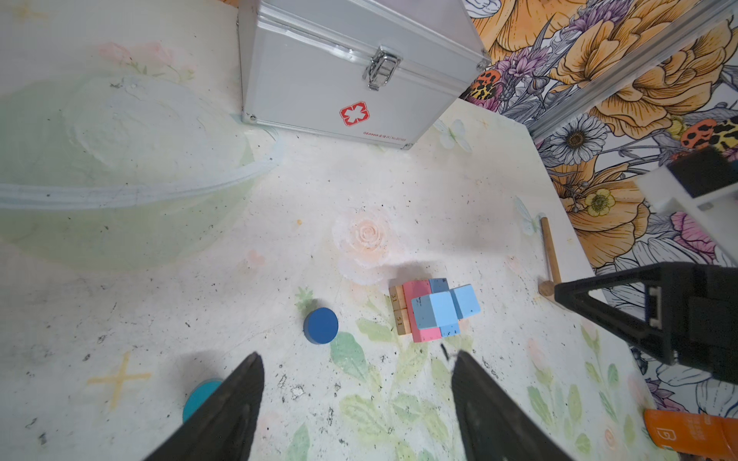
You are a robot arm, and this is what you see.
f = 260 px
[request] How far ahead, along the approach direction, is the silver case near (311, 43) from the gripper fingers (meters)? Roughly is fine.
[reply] Approx. 0.22 meters.
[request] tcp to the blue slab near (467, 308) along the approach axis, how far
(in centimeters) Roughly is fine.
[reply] 14 centimeters forward.
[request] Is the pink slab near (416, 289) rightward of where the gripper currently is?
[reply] yes
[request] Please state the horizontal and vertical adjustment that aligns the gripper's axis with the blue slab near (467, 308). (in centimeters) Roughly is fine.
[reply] The alignment correction needed for the blue slab near (467, 308) in gripper coordinates is 12 centimeters to the right and 11 centimeters down.
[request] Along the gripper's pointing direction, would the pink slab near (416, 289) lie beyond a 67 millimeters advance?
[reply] yes
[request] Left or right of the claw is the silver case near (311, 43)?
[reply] Looks like left.
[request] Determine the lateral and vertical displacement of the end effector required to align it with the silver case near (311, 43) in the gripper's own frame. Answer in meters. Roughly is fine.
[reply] Aligning the claw with the silver case near (311, 43) in the gripper frame takes 0.04 meters to the left and 0.12 meters up.
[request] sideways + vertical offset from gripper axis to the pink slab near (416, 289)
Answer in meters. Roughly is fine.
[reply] The in-plane displacement from the gripper axis to the pink slab near (416, 289) amounts to 0.07 meters to the right and 0.10 meters down.
